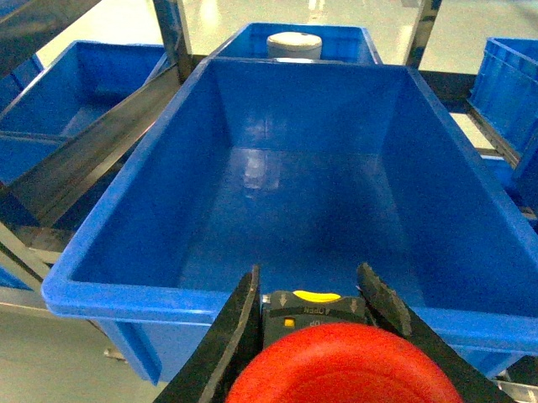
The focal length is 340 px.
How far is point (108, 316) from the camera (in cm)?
20.8
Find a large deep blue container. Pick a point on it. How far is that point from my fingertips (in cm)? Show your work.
Where the fingertips would meet: pixel (307, 285), depth ≈ 10.0 cm
Large deep blue container: pixel (125, 295), depth ≈ 20.8 cm
Ahead = object depth − fingertip depth = 20.8 − 10.0 = 10.8 cm
Right of the fingertips ≈ -10.3 cm
Down from the fingertips ≈ 3.1 cm
Straight-line distance = √(ahead² + right² + down²) = √(10.8² + (-10.3)² + 3.1²) = 15.2 cm
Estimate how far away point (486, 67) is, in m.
0.860
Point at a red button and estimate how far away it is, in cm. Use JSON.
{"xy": [345, 366], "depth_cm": 5.9}
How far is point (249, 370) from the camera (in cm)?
7.4
